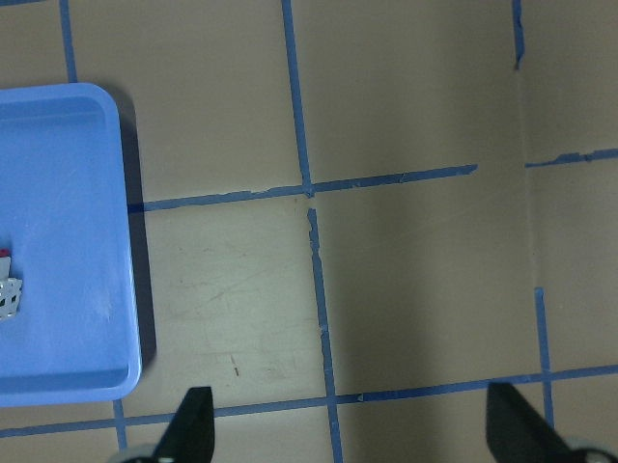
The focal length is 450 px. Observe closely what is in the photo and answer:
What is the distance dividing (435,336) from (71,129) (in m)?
0.459

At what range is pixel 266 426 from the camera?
1.658 ft

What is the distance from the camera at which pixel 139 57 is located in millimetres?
483

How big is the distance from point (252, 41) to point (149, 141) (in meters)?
0.155

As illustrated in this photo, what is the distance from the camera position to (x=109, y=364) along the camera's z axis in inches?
19.66

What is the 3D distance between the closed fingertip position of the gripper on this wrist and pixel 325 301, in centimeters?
33.6

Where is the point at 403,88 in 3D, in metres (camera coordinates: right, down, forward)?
(0.097, -0.154, 0.481)

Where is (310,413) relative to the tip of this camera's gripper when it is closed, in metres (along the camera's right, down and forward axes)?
(-0.015, 0.148, 0.343)

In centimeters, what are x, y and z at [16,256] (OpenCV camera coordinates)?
(-32.9, 2.8, 49.4)

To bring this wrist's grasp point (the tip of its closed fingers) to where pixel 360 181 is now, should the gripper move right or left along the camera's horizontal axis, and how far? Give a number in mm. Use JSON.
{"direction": "right", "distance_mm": 40}

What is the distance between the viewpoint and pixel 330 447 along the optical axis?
50.6cm

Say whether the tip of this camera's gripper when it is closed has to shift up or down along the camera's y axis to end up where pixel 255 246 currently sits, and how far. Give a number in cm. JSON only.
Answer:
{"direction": "up", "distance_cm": 4.1}

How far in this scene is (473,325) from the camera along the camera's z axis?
19.53 inches

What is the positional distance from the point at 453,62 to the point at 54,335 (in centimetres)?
53.2

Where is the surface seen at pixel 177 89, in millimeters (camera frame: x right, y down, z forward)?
(-148, -154, 484)

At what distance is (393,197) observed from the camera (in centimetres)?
48.9

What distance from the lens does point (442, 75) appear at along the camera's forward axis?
48.0 centimetres

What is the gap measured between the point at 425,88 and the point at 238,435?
439 mm

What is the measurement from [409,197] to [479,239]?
0.090 meters

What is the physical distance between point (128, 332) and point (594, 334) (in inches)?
20.06

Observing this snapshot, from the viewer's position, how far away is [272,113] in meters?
0.485

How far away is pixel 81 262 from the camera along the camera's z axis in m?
0.494
